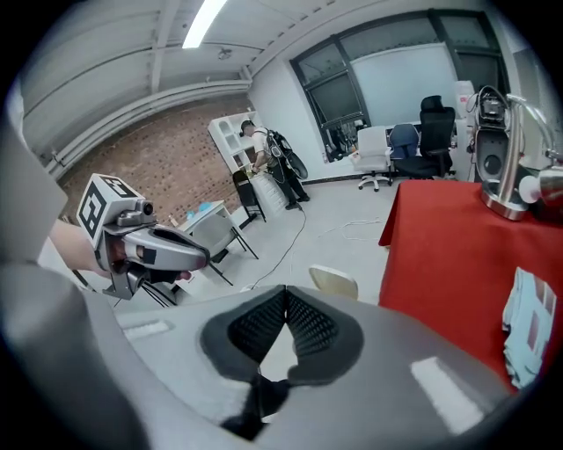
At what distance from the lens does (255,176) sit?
203.0cm

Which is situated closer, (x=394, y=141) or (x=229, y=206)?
(x=394, y=141)

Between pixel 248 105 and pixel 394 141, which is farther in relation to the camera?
pixel 248 105

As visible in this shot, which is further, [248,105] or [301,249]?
[248,105]

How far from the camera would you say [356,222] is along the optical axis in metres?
1.374

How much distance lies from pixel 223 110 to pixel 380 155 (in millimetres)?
2832

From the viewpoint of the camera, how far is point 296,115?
2.062 m

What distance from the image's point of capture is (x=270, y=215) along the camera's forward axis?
232.2cm

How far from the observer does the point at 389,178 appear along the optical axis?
63.32 inches

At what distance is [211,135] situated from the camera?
1874 mm

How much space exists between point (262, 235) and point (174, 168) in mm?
1713

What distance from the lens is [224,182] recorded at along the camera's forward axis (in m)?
2.196

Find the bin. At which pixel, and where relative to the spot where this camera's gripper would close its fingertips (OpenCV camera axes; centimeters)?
(332,281), offset (17.3, 15.4, 31.7)

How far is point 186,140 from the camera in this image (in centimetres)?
162.6

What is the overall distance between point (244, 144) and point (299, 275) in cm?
228.4

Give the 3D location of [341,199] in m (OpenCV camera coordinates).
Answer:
(0.854, -0.349, 1.902)

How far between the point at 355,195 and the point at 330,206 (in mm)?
437

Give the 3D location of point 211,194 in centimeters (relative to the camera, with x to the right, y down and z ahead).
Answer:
(-124.3, -46.5, 205.5)
